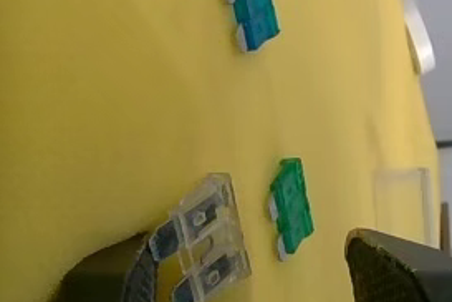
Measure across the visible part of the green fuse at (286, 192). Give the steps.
Actual span ≈ 2.0 cm
Edge pixels: (280, 161), (297, 247)
Span in pixels = √((297 - 280)² + (247 - 161)²) = 88 px
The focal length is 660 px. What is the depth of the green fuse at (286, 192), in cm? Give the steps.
Depth = focal length · actual span / span in pixels = 660 · 2.0 / 88 = 15.0 cm
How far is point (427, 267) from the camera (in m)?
0.073
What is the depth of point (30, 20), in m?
0.072
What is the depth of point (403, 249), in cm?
8.4
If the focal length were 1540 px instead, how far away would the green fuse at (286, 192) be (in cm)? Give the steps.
Depth = focal length · actual span / span in pixels = 1540 · 2.0 / 88 = 35.0 cm
